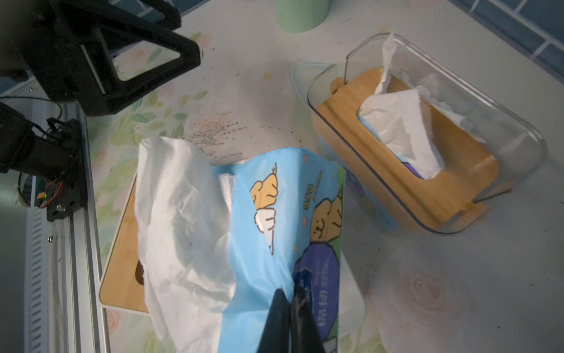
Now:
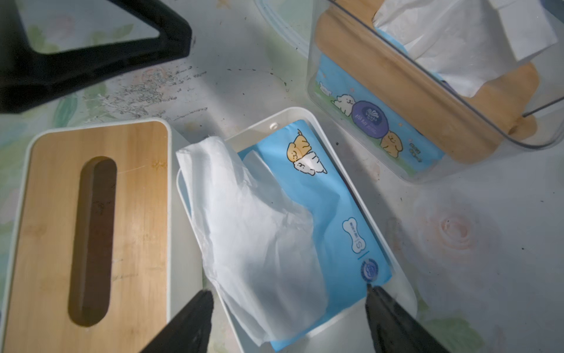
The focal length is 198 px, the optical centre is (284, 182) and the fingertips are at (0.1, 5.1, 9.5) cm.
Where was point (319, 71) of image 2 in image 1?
[317, 140]
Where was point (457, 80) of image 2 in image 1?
[417, 164]
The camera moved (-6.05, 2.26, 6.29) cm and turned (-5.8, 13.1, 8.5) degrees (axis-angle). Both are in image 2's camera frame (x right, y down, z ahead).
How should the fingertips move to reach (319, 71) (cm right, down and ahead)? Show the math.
Same point in image 1: (317, 140)
Lens distortion: small
Corrected for the turn = (317, 140) rotated by (5.8, -13.1, -8.5) degrees = (264, 118)
Shift in x = 264 - 319 = -55 px
Pixels from centre = 264 - 284 = -20 px
Depth = (focal length * move right - pixels from centre * move ahead) / shift = (198 * (-6.05) - (-20) * 6.29) / (-55) = (-1197.9 - (-125.8)) / (-55) = -1072.1 / (-55) = 19.5 cm
Right of the camera: about 3.5 cm
Down from the camera: about -10.2 cm
From the fingertips = (right, down, depth) - fingertips = (3.5, -10.2, 19.5) - (0.1, 5.1, 9.5) = (3.4, -15.3, 10.0) cm
Between the fingers? no
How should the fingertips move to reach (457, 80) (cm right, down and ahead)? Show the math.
Same point in image 1: (417, 164)
Lens distortion: small
Corrected for the turn = (417, 164) rotated by (5.8, -13.1, -8.5) degrees = (356, 132)
Shift in x = 356 - 457 = -101 px
Pixels from centre = 356 - 284 = 72 px
Depth = (focal length * move right - pixels from centre * move ahead) / shift = (198 * (-6.05) - 72 * 6.29) / (-101) = (-1197.9 - 452.88) / (-101) = -1650.78 / (-101) = 16.3 cm
Right of the camera: about 14.2 cm
Down from the camera: about -7.9 cm
From the fingertips = (right, down, depth) - fingertips = (14.2, -7.9, 16.3) - (0.1, 5.1, 9.5) = (14.1, -13.0, 6.8) cm
Between the fingers? no
